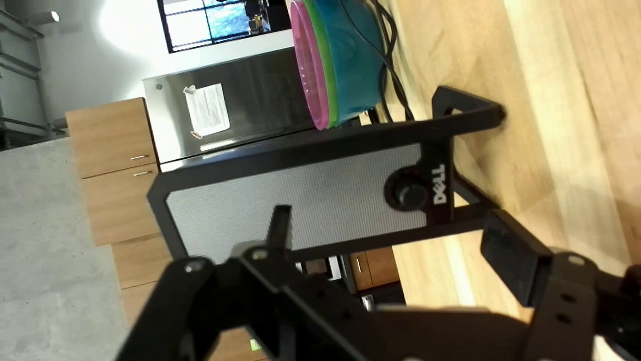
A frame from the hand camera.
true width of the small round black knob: 15 mm
